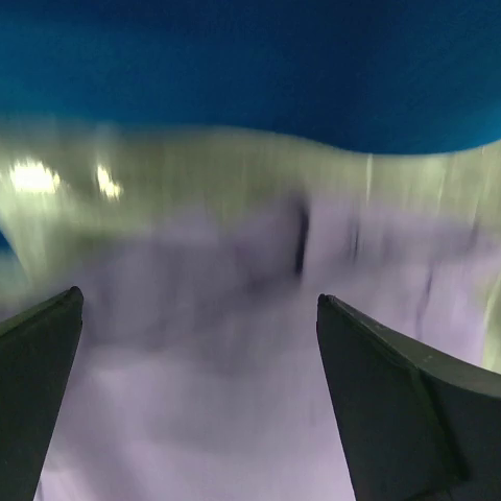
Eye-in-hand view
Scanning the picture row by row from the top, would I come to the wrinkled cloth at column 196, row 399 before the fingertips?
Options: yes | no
no
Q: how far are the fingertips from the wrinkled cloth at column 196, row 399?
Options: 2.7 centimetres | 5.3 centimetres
5.3 centimetres
